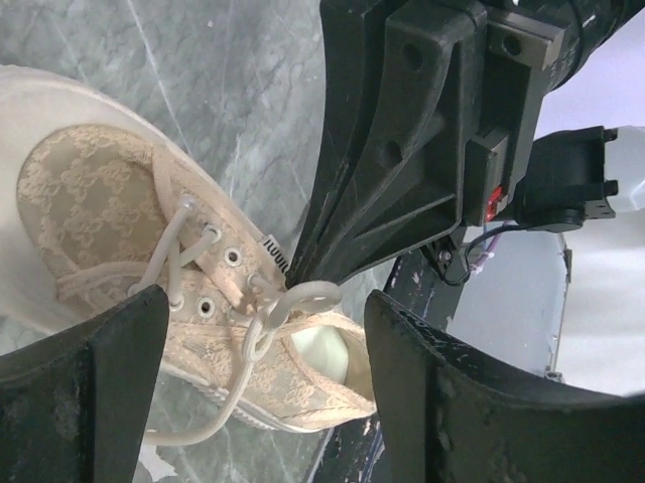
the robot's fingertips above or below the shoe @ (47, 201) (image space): below
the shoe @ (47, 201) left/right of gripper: left
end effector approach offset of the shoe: 0.9 inches
